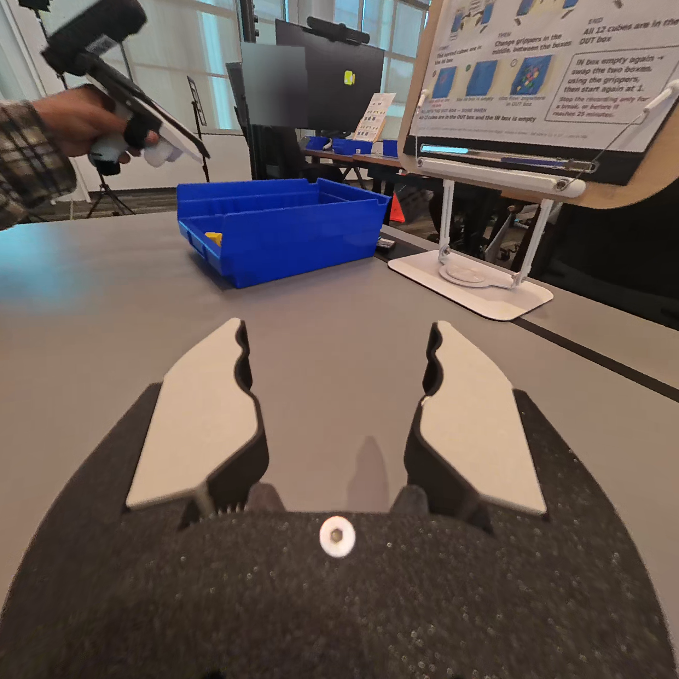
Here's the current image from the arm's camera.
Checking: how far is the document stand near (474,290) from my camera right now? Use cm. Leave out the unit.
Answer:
43.3
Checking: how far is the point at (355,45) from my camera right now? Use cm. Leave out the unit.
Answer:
376.0
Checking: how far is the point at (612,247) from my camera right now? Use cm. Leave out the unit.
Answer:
86.1
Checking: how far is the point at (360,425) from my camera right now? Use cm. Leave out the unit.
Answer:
22.8
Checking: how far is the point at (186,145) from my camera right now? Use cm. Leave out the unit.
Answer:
38.6
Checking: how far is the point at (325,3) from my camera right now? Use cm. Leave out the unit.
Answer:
408.1
